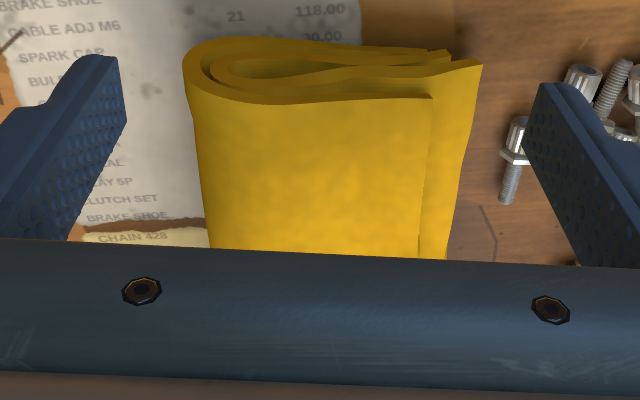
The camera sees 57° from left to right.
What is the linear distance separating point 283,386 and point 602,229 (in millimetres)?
86

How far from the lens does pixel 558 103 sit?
5.81 inches

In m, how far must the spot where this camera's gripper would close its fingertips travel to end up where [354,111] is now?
0.020

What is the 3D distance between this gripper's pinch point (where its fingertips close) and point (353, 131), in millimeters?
25

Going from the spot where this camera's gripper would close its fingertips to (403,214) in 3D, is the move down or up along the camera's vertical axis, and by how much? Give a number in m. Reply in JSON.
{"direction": "down", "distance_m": 0.032}

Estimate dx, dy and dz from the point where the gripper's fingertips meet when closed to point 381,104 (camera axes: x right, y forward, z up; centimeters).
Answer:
(1.7, 2.0, 0.3)

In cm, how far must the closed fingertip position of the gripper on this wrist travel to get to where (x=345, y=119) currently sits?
2.0

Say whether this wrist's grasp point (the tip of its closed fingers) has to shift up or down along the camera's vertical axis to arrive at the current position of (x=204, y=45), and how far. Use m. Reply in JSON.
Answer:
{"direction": "up", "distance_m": 0.022}

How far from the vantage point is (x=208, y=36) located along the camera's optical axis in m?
0.196

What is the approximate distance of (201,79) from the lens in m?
0.173

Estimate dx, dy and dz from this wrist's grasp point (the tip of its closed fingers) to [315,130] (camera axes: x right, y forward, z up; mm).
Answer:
(-4, 17, -6)

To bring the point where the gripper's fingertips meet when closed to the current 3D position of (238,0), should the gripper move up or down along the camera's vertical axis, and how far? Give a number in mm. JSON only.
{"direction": "up", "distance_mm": 37}

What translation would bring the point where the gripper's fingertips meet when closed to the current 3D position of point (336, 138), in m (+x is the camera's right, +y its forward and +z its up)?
(0.003, 0.024, -0.008)

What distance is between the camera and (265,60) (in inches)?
7.43

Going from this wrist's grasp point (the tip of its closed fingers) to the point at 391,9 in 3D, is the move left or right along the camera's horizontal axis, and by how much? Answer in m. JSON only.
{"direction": "right", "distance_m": 0.021}

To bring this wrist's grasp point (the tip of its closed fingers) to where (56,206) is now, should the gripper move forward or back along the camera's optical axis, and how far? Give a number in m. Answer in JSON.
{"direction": "back", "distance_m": 0.044}

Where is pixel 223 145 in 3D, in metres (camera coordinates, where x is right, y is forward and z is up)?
(-0.030, 0.181, 0.017)

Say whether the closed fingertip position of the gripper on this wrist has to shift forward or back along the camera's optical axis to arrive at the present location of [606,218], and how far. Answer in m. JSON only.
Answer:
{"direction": "back", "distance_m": 0.042}

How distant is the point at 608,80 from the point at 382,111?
3.22 inches
